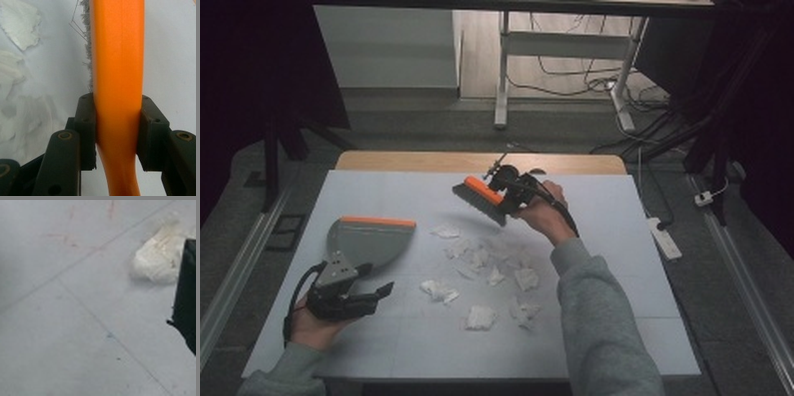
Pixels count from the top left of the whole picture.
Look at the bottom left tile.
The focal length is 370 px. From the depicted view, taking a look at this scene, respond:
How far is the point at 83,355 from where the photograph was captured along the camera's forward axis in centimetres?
17.1

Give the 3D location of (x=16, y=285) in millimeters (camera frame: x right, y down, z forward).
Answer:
(-42, -7, 189)

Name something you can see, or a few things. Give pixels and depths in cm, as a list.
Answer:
- paper scrap (169,250): 20.2 cm

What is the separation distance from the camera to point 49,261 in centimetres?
19.9

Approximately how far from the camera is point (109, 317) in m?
0.184

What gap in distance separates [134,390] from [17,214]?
0.393 ft

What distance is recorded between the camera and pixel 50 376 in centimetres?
16.4

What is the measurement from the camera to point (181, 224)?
221 millimetres

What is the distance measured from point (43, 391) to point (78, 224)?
10.0cm

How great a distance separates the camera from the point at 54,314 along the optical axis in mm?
182

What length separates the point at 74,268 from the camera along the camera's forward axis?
198 mm

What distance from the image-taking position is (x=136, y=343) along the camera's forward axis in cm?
17.8

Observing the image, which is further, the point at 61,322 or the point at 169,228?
the point at 169,228

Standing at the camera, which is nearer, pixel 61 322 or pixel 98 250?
pixel 61 322

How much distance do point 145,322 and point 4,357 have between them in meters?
0.069

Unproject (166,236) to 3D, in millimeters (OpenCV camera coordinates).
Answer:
(36, -33, 207)

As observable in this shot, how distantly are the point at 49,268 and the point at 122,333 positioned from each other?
0.053m
